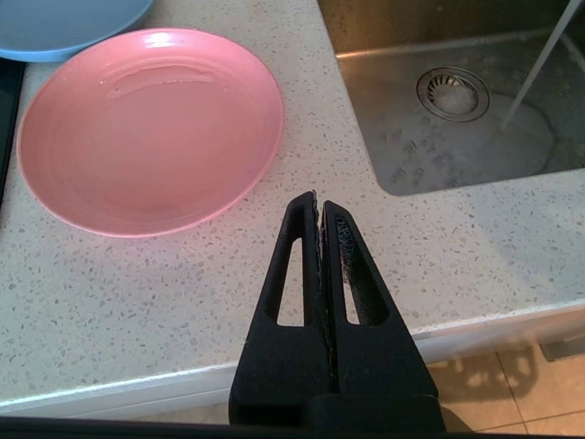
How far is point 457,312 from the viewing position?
26.2 cm

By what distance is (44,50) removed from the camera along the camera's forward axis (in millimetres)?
328

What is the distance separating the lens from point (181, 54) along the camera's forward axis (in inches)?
14.04

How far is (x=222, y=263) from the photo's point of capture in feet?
0.90

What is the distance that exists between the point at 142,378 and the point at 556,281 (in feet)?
0.92

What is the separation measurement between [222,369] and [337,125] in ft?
0.68

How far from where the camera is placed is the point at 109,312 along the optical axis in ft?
0.85

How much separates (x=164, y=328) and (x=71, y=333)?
0.201ft

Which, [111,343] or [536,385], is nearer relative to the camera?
[111,343]

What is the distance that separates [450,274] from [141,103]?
0.29 metres

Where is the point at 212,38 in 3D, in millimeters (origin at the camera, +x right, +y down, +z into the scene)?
(-71, -159, 346)

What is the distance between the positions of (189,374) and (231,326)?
39 millimetres

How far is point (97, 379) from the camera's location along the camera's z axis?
240 mm

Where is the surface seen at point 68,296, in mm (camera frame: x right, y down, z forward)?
(-153, 53, 263)

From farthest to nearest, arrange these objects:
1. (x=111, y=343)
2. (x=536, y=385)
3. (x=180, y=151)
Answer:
(x=536, y=385) → (x=180, y=151) → (x=111, y=343)

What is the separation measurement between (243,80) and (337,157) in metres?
0.10

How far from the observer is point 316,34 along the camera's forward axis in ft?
1.22

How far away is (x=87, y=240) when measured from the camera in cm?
28.1

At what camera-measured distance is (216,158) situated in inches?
12.48

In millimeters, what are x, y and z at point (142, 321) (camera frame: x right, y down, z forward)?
(-99, 67, 257)

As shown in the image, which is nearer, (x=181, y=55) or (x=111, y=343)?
(x=111, y=343)

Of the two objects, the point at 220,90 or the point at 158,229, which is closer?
the point at 158,229

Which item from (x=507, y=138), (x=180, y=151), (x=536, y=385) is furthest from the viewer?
(x=536, y=385)
